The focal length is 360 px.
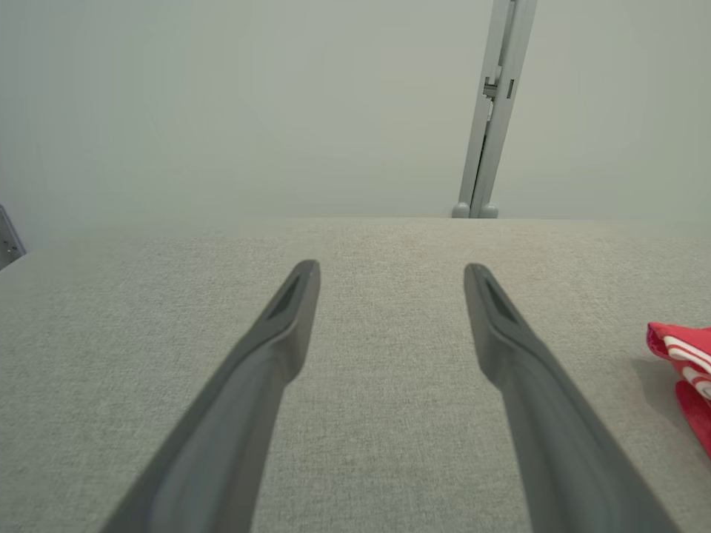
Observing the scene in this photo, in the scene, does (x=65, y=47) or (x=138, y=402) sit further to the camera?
(x=65, y=47)

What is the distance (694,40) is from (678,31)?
43mm

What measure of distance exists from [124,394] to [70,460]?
4.1 centimetres

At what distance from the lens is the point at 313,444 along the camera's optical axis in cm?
19.8

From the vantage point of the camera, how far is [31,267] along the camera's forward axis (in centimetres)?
35.2

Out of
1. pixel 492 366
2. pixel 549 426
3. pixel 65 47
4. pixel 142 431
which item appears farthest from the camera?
pixel 65 47

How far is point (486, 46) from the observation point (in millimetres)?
624

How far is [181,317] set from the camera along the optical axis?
0.913ft

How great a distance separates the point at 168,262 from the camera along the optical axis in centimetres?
34.3

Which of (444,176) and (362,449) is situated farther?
(444,176)

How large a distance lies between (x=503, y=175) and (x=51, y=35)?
0.867m

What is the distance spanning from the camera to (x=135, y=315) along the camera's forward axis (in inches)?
11.08

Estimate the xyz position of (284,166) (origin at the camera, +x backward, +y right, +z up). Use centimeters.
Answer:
(-73.4, -14.3, 20.4)

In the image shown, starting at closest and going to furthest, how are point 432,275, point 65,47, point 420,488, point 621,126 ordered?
point 420,488 < point 432,275 < point 65,47 < point 621,126

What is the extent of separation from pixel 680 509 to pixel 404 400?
151 millimetres

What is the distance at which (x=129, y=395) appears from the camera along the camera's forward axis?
0.732 ft

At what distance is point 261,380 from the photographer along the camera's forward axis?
0.237 ft

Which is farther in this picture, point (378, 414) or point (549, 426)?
point (378, 414)

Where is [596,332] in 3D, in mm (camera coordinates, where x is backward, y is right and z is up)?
(-264, 185, -51)

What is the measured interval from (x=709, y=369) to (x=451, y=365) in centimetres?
14.6

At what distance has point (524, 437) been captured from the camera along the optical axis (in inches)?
2.67

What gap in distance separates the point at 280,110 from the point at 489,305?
0.682m

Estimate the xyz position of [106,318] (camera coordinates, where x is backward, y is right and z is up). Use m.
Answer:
(-0.280, -0.187, -0.039)
